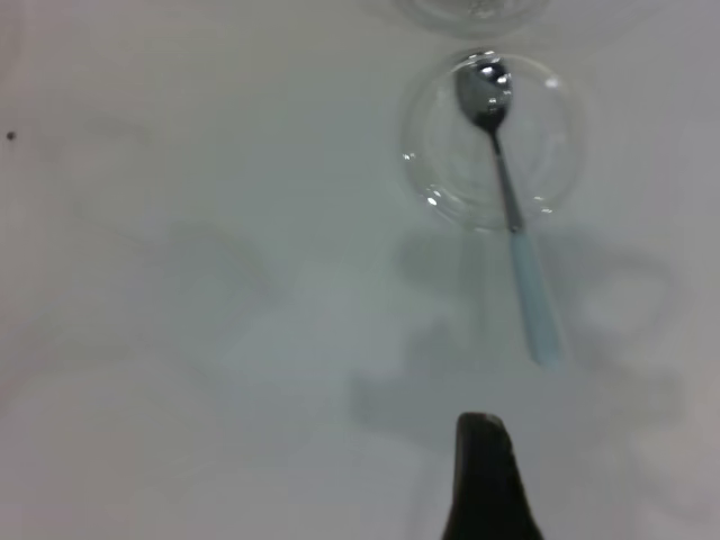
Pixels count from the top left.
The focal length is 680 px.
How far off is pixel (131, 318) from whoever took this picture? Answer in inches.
roughly 13.3 inches
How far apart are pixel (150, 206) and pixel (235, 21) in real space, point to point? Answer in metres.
roughly 0.100 metres
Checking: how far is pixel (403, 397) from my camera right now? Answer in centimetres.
roughly 33.5 centimetres
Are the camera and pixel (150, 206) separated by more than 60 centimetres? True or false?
false
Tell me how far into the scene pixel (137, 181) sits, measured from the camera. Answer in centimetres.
roughly 33.8 centimetres
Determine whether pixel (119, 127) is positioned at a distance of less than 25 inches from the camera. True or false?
true
